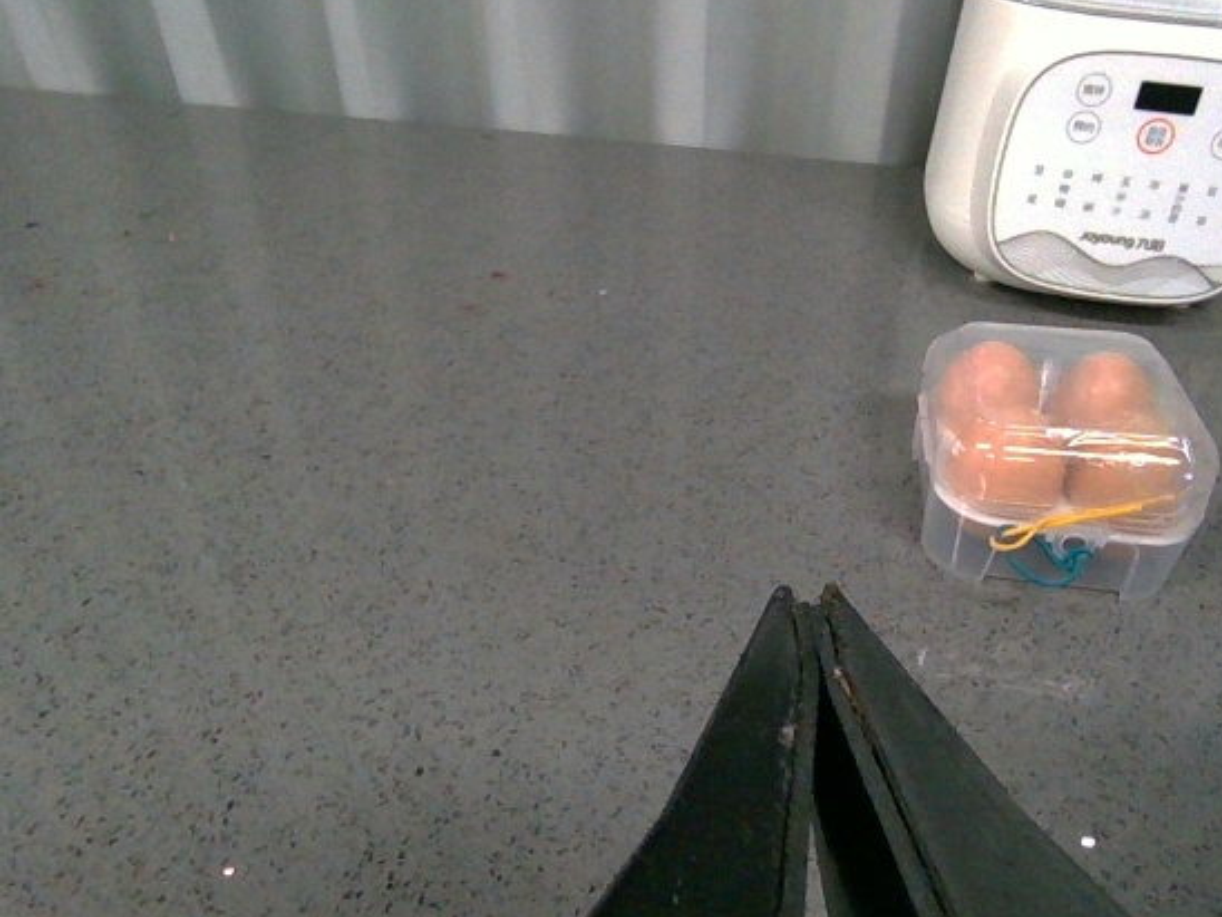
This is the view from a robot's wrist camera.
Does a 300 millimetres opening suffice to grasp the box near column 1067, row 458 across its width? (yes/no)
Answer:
Yes
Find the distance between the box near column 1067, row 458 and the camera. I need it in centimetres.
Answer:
31.3 centimetres
